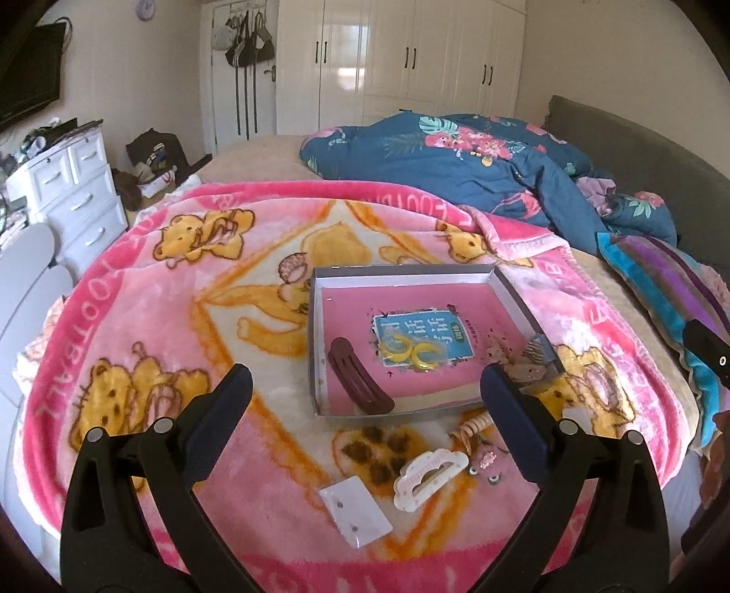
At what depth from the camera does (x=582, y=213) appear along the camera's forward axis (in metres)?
0.574

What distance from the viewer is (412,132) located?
638 millimetres

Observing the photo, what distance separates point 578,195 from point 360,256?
2.068 feet

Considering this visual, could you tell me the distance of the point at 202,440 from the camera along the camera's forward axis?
0.064 metres

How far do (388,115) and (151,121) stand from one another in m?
2.140

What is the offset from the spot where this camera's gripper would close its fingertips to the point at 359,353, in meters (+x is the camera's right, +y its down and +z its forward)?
(-0.006, 0.041, 0.203)

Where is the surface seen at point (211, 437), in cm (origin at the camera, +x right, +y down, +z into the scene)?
(-4.8, 4.6, 6.9)

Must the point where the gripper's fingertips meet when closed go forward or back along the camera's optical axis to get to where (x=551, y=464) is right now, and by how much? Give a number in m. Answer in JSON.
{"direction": "back", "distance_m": 0.078}

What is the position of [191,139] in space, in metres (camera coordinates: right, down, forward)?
(-1.869, -1.634, 2.289)

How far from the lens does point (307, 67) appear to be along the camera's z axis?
73.40 inches

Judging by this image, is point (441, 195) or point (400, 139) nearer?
point (441, 195)

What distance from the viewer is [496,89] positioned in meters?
2.054

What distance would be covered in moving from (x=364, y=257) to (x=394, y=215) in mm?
144

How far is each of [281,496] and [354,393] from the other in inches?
5.31

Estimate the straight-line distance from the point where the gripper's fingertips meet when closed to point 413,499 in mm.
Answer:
155

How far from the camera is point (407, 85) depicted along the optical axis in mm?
2058

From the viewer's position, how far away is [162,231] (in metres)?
0.449

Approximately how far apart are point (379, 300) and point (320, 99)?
2454 mm

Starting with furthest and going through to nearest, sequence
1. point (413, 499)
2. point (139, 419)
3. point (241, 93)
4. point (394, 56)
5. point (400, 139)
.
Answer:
point (241, 93)
point (394, 56)
point (400, 139)
point (139, 419)
point (413, 499)

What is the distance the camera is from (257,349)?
0.321 metres

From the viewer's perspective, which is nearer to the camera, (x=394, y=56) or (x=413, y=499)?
(x=413, y=499)

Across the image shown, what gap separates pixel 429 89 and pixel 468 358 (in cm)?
267.6

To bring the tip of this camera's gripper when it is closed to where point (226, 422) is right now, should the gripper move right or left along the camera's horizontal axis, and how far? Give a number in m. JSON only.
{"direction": "left", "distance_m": 0.047}

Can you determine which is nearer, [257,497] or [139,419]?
[257,497]

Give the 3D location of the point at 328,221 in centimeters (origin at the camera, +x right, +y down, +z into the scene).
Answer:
(-7.6, -14.3, 57.0)

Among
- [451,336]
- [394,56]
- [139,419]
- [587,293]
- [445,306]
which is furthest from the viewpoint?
[394,56]

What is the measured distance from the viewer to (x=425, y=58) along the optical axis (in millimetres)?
1875
